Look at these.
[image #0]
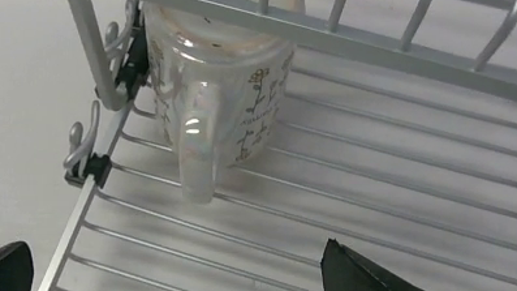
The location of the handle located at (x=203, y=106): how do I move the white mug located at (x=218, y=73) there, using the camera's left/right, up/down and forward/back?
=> Left: 0.7 cm, down: 1.6 cm, forward: 0.5 cm
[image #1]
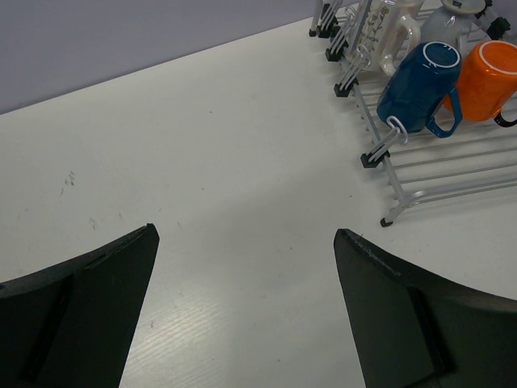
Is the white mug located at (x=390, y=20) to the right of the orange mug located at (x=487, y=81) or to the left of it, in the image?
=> Left
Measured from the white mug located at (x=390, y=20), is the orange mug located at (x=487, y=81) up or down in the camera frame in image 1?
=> Down
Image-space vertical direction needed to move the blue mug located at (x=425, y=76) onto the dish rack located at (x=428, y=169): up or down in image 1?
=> Down
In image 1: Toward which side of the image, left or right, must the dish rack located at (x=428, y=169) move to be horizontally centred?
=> Left
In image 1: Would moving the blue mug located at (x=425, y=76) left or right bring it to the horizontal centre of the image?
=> Left
